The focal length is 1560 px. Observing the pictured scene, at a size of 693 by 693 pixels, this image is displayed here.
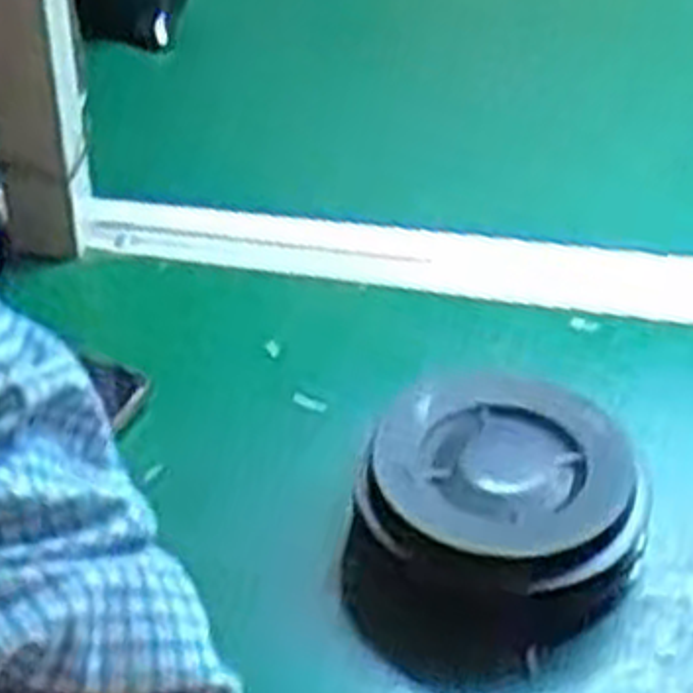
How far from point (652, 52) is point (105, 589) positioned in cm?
100.0

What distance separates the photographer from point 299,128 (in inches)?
58.62

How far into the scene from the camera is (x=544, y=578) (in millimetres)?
644

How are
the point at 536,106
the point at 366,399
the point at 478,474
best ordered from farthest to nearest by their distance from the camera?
the point at 536,106 → the point at 366,399 → the point at 478,474

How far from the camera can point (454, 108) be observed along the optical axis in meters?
1.421

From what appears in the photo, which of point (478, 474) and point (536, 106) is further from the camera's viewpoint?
point (536, 106)

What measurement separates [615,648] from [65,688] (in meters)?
0.343

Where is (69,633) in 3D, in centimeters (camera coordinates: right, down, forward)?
(-6.4, 6.7, 35.9)

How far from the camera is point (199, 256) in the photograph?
84.3cm

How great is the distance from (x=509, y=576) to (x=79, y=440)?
263 millimetres

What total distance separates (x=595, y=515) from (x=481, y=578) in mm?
64

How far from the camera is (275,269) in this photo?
2.739ft

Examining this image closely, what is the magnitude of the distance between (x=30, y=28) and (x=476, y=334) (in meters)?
0.270

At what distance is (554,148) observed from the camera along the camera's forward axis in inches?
54.80

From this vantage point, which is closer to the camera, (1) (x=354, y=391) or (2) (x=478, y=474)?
(2) (x=478, y=474)

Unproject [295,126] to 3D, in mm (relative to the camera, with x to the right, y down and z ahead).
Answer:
(-49, -208, 1489)

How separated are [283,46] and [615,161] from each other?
0.316 m

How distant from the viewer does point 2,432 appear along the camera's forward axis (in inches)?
15.42

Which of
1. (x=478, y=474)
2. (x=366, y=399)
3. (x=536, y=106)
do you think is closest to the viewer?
(x=478, y=474)

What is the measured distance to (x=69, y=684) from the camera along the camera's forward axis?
36.3 cm

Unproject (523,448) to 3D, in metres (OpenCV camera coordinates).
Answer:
(0.076, 0.044, 0.690)

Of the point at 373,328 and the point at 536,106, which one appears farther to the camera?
the point at 536,106

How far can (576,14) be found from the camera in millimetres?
1303
